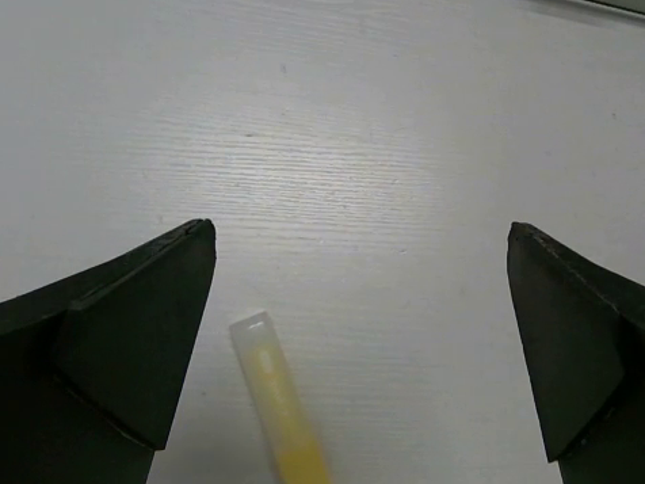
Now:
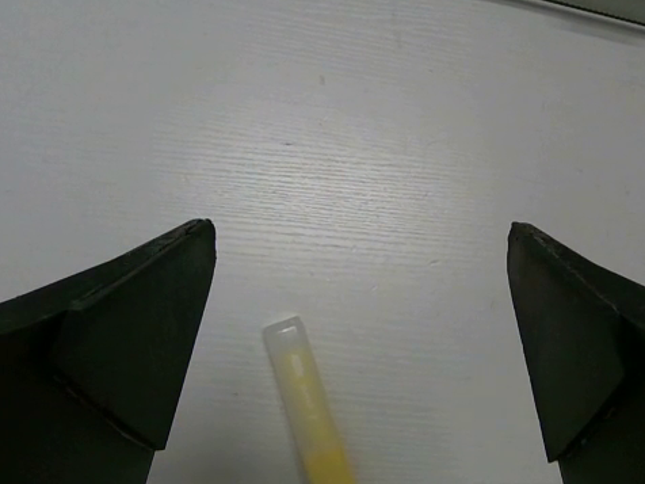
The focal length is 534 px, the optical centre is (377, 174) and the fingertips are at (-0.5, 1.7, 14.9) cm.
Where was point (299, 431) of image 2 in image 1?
[269, 427]
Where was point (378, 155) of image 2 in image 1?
[343, 144]
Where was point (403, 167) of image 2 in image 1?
[369, 155]
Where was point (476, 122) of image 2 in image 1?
[442, 108]
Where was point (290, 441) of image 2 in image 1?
[261, 437]
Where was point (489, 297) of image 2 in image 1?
[459, 284]
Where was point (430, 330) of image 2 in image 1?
[400, 319]
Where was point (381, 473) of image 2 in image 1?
[354, 465]
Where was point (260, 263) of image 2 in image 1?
[225, 258]
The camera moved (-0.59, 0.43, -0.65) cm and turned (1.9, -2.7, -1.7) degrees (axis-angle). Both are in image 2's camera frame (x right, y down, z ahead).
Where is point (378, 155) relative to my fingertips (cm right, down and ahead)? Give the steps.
Same point in image 1: (343, 144)
Lens distortion: small
Without the rotation = (343, 144) rotated by (-1.9, 2.7, 1.7) degrees = (369, 161)
Shift in x = 369 - 378 = -9 px, too small to triangulate
Depth by eye ≈ 36.3 cm
Right of the camera = (x - centre x) * depth / focal length = (378 - 377) * 36.3 / 534 = 0.1 cm
Down from the camera = (y - centre y) * depth / focal length = (155 - 174) * 36.3 / 534 = -1.3 cm
From the fingertips = (right, down, depth) - fingertips = (0.1, -1.3, 36.3) - (-0.5, 1.7, 14.9) = (0.6, -3.0, 21.4) cm
Between the fingers? no
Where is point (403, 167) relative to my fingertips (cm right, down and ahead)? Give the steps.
Same point in image 1: (369, 155)
Lens distortion: small, but the point shifts too little to triangulate reliably
Depth by eye ≈ 36.5 cm
Right of the camera = (x - centre x) * depth / focal length = (403 - 377) * 36.5 / 534 = 1.8 cm
Down from the camera = (y - centre y) * depth / focal length = (167 - 174) * 36.5 / 534 = -0.5 cm
From the fingertips = (right, down, depth) - fingertips = (1.8, -0.5, 36.5) - (-0.5, 1.7, 14.9) = (2.3, -2.2, 21.6) cm
Between the fingers? no
